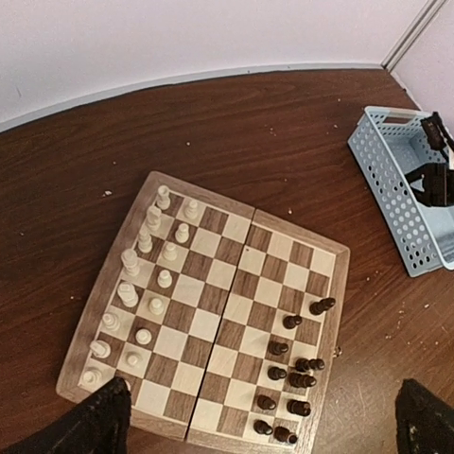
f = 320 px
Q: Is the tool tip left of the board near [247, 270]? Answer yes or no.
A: no
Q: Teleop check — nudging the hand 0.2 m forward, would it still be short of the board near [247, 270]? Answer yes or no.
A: yes
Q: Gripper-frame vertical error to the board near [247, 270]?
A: down: 0.102 m
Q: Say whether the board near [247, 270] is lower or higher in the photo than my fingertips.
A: higher
